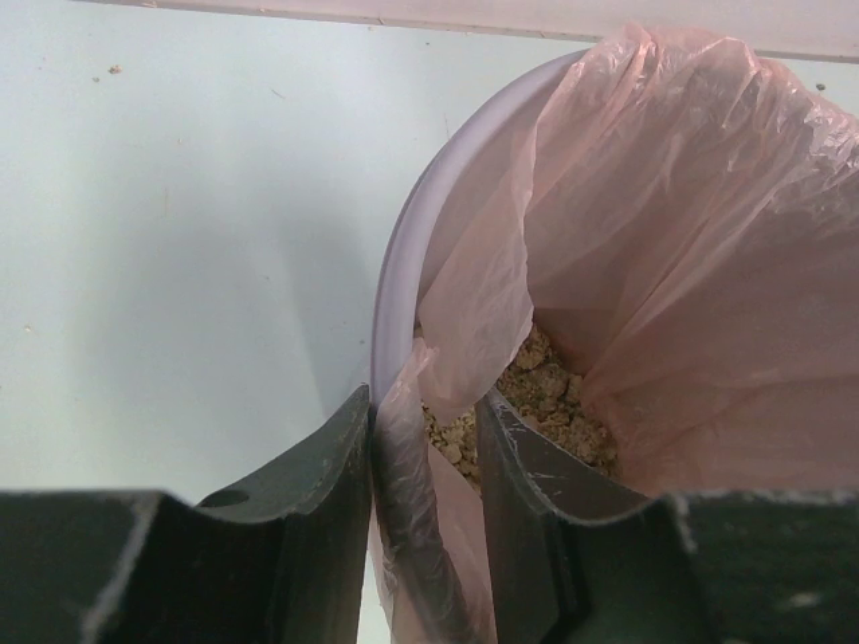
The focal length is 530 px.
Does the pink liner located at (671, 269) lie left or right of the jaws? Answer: right
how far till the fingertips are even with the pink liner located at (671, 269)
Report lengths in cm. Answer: 6.4
